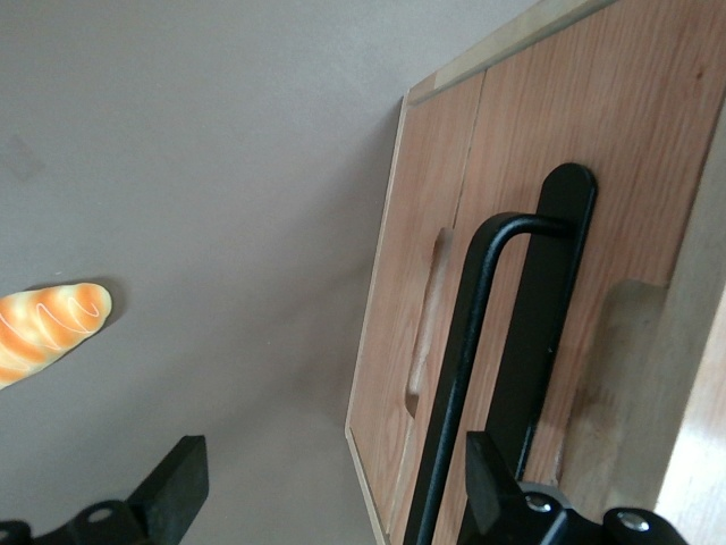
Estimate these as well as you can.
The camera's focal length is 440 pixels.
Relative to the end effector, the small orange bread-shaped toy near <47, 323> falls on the left.
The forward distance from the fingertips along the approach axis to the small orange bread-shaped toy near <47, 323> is 179 millimeters.
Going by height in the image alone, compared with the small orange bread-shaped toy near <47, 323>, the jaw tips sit lower.
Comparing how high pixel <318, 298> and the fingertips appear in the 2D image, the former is higher.
